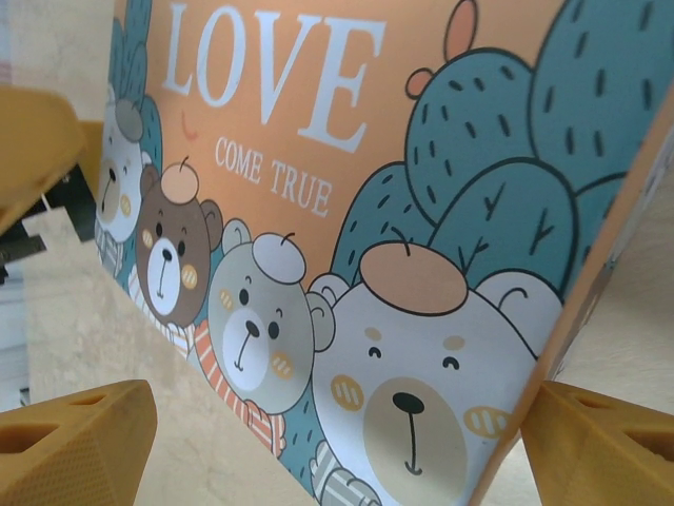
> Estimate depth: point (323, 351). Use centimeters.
9.2 centimeters
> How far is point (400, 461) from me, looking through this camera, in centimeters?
8.3 centimeters
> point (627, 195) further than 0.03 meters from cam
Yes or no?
yes
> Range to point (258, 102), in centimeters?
9.8 centimeters
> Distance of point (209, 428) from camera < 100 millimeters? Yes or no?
no
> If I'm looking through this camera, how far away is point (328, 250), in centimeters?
8.8 centimeters
